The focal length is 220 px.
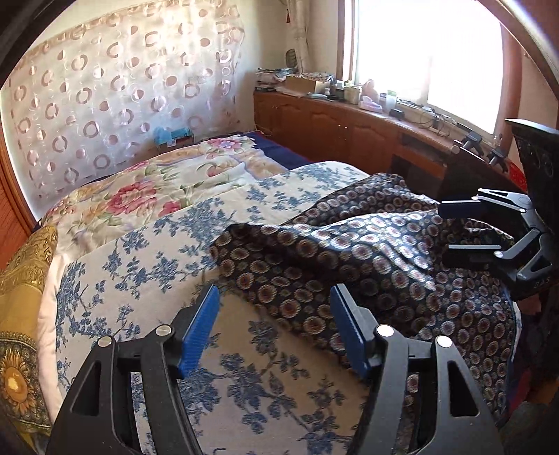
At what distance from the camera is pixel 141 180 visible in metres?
0.864

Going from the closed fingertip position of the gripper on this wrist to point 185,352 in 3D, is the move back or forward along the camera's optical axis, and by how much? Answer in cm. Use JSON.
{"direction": "back", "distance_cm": 6.4}

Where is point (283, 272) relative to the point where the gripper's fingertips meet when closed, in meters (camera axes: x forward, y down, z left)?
(0.054, -0.003, -0.008)

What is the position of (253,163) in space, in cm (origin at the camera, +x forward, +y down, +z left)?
(94.9, -33.1, 9.7)

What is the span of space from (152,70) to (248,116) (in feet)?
3.460

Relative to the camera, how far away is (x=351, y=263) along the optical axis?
0.163 m

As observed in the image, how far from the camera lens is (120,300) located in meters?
0.178

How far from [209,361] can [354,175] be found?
0.376 meters

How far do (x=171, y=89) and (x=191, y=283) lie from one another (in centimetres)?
184.9

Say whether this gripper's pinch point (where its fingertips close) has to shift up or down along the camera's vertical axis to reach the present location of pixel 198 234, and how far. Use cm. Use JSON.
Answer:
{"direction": "up", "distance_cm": 3.6}

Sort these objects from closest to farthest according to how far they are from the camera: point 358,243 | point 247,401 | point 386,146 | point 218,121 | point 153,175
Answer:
point 247,401
point 358,243
point 153,175
point 386,146
point 218,121

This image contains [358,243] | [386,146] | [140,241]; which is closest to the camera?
[358,243]

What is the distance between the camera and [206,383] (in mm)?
133

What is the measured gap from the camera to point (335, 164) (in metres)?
0.409

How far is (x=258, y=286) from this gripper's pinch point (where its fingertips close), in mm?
53

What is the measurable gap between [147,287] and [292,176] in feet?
0.921

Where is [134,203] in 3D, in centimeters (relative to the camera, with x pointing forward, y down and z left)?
(72.7, -13.0, 56.0)

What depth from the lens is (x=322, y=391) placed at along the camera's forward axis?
0.131m

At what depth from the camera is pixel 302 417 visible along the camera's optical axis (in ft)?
0.379

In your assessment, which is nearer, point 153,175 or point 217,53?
point 153,175

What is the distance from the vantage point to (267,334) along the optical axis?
16.8 cm

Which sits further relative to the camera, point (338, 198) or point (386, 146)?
point (386, 146)

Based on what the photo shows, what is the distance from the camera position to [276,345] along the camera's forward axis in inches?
6.32

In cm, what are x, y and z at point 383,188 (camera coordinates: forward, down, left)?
(29.3, -7.2, -16.5)

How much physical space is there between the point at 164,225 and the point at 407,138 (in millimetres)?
1241

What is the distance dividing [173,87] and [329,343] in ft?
6.440
